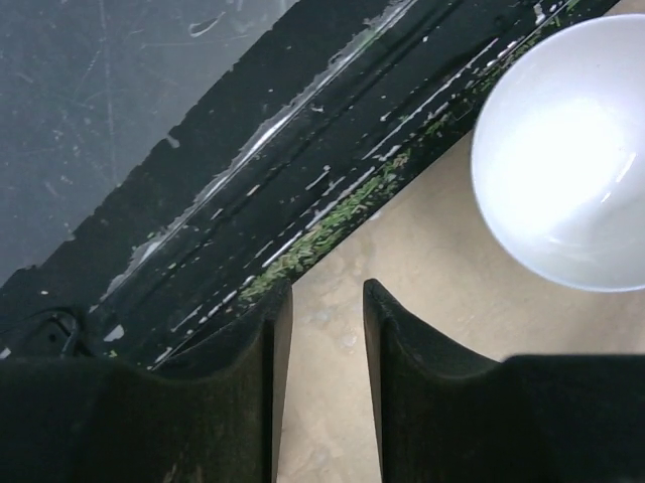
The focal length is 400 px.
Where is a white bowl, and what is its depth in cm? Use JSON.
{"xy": [558, 143], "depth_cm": 21.9}
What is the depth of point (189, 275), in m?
0.276
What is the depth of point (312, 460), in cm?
27.7
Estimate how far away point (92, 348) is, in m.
0.295
